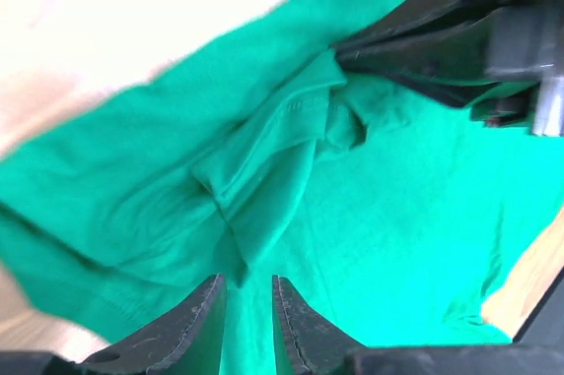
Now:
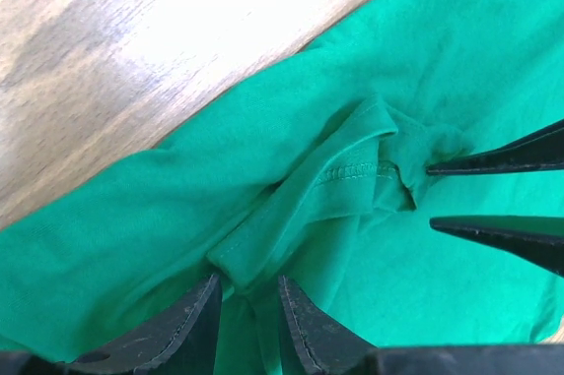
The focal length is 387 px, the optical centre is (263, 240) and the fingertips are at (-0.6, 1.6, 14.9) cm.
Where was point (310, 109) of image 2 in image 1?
[272, 61]
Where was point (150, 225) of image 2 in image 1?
[142, 144]
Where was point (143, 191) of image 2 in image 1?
[137, 115]
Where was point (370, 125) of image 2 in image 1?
[322, 76]
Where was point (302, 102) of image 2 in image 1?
[265, 55]
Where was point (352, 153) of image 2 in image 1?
[306, 95]
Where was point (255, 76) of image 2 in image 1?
[226, 35]
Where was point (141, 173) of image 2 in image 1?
[136, 101]
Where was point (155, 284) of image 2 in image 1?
[148, 191]
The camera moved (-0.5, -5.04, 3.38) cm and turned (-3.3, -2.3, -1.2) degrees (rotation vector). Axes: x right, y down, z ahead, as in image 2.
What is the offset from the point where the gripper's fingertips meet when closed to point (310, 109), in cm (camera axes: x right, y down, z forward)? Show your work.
In image 1: (272, 61)
Lens distortion: small
Without the rotation = (272, 61) rotated by (3.3, 2.3, 1.2) degrees = (292, 33)
Disparity in y = 33 - 109 = -76 px
Pixels from centre = 33 - 240 = -207 px
Depth = (focal length * move down - pixels from centre * move ahead) / disparity = (387 * (-5.04) - (-207) * 3.38) / (-76) = (-1950.48 - (-699.66)) / (-76) = -1250.82 / (-76) = 16.5 cm
Right of the camera = (x - centre x) * depth / focal length = (310 - 263) * 16.5 / 387 = 2.0 cm
Down from the camera = (y - centre y) * depth / focal length = (109 - 240) * 16.5 / 387 = -5.6 cm
Offset = (right, down, depth) - fingertips = (2.0, -5.6, 16.5) - (-0.6, 1.6, 14.9) = (2.6, -7.2, 1.6) cm
Would the fingertips close on that exact spot? no
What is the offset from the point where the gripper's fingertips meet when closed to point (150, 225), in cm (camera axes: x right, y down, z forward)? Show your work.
In image 1: (142, 144)
Lens distortion: small
Without the rotation = (142, 144) rotated by (3.3, 2.3, 1.2) degrees = (159, 119)
Disparity in y = 119 - 225 = -106 px
Pixels from centre = 119 - 240 = -121 px
Depth = (focal length * move down - pixels from centre * move ahead) / disparity = (387 * (-5.04) - (-121) * 3.38) / (-106) = (-1950.48 - (-408.98)) / (-106) = -1541.5 / (-106) = 14.5 cm
Right of the camera = (x - centre x) * depth / focal length = (150 - 263) * 14.5 / 387 = -4.2 cm
Down from the camera = (y - centre y) * depth / focal length = (225 - 240) * 14.5 / 387 = -0.6 cm
Offset = (right, down, depth) - fingertips = (-4.2, -0.6, 14.5) - (-0.6, 1.6, 14.9) = (-3.6, -2.2, -0.4) cm
Would the fingertips close on that exact spot? maybe
